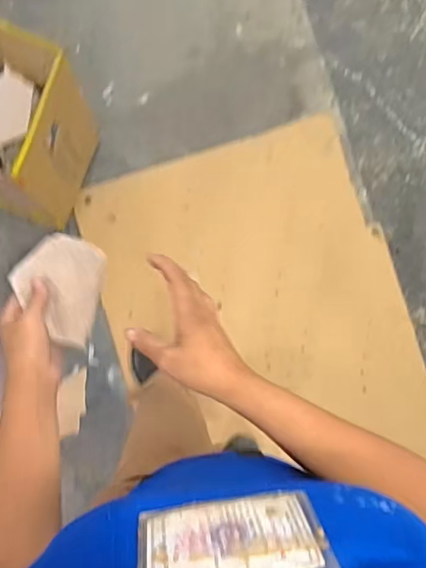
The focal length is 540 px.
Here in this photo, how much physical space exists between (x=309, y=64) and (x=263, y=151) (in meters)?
0.241

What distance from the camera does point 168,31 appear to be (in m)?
1.493

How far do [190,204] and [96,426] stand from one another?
0.617 m

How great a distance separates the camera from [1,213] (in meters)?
1.414

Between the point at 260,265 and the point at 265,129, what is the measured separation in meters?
0.361

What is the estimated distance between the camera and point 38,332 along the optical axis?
0.517 m

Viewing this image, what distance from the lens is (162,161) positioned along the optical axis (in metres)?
1.441

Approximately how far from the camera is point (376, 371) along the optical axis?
1.348 meters

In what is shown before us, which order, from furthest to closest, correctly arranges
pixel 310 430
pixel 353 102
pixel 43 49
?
pixel 353 102, pixel 43 49, pixel 310 430

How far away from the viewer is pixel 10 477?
418 millimetres

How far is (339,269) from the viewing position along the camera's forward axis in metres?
1.384

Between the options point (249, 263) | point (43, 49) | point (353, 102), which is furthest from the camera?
point (353, 102)

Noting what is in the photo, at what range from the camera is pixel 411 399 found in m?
1.334

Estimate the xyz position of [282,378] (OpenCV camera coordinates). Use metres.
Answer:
(0.177, 0.247, 1.358)

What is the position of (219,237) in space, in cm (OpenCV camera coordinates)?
(1.5, -10.8, 140.3)

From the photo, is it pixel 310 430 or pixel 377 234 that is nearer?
pixel 310 430

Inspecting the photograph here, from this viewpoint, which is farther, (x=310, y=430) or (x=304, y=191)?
(x=304, y=191)

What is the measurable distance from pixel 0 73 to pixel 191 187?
0.500 m

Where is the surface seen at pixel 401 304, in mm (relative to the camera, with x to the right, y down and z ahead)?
(469, 62, 1374)

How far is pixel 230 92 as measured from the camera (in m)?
1.491

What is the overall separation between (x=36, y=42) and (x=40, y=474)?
0.938 m

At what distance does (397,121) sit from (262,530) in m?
2.036

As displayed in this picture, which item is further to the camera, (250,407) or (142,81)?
(142,81)
